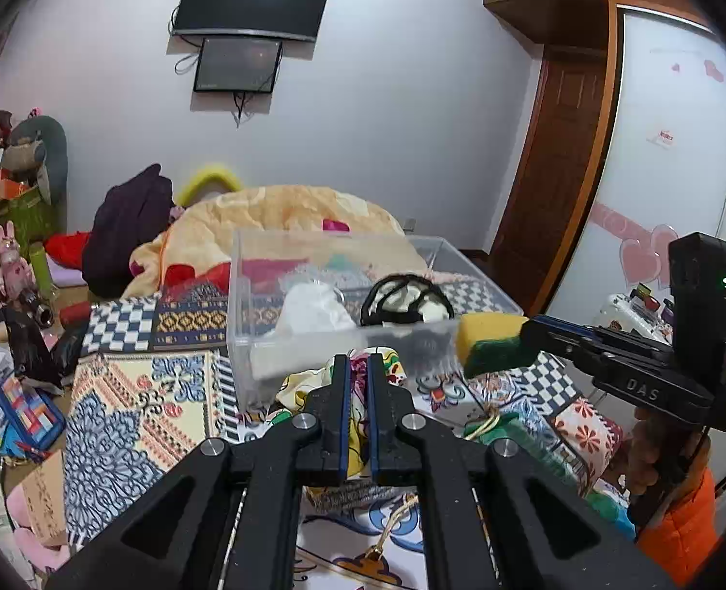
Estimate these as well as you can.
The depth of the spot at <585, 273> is 112.7 centimetres.
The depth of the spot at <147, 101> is 92.5 centimetres.
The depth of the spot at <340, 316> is 27.6 centimetres.
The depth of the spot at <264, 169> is 142.2 centimetres.
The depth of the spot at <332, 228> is 81.6 centimetres.
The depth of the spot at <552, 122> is 163.0 centimetres.
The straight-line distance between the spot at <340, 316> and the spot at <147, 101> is 155.1 centimetres.
